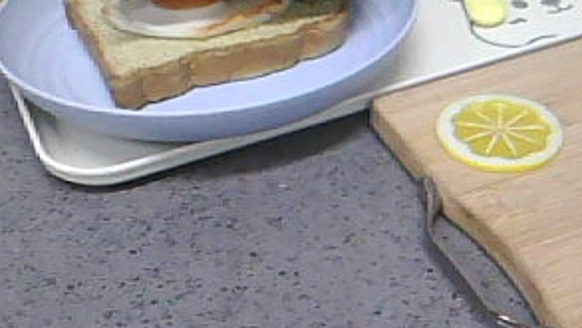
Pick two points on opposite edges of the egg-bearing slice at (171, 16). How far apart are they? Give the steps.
Real size ~ 8.7 cm
Opposite edges: (110, 18), (277, 15)
Size in the image = sqrt((277 - 110)**2 + (18 - 15)**2) = 167 px
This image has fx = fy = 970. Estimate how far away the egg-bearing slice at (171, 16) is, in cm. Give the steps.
Depth = focal length * real size / size in the image = 970 * 8.7 / 167 = 50.5 cm
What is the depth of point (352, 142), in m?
0.49
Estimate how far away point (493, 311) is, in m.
0.39
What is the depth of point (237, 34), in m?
0.50
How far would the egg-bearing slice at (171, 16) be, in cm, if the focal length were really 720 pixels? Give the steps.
Depth = focal length * real size / size in the image = 720 * 8.7 / 167 = 37.5 cm
